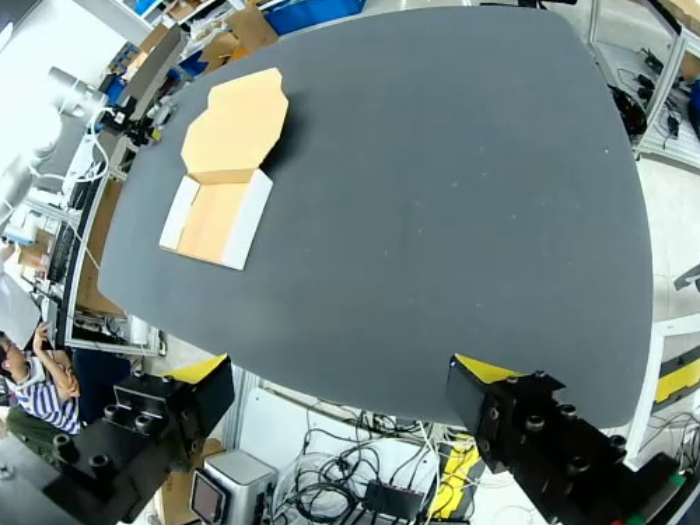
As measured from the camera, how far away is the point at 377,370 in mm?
296

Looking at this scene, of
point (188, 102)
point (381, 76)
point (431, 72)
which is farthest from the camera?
point (188, 102)

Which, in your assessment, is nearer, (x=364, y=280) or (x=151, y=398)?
(x=151, y=398)

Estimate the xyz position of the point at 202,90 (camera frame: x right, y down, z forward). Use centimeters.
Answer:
(-42.0, -49.3, 66.1)

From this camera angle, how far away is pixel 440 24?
1.284 feet

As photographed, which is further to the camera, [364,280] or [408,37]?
[408,37]

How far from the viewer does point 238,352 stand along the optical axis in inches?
14.61

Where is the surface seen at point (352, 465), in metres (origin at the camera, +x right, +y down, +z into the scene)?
(0.011, 0.718, 0.864)

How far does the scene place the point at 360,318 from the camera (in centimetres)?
31.9

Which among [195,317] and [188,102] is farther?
[188,102]

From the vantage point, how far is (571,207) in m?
0.253

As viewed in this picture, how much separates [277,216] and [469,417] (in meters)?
0.366

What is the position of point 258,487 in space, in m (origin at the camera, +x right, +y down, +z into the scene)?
(-0.342, 0.859, 0.838)

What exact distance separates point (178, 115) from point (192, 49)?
8.075 ft

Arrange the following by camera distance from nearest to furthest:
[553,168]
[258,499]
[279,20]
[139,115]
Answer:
[553,168] → [258,499] → [139,115] → [279,20]

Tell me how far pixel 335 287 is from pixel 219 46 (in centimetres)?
239.2

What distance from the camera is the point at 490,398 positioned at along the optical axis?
0.250ft

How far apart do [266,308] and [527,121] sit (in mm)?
418

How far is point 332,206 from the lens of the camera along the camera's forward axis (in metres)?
0.371

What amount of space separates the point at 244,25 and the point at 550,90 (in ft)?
7.797

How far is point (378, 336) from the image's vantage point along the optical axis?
1.002 ft

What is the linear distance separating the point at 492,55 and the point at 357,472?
119.9 cm

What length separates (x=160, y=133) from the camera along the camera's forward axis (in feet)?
2.115
